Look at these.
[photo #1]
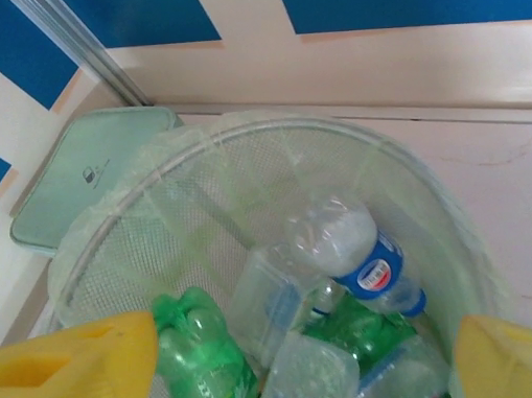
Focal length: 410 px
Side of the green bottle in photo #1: right.
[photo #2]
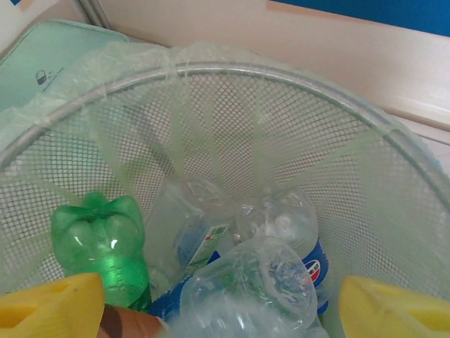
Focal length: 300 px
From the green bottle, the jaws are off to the right as seen in the photo.
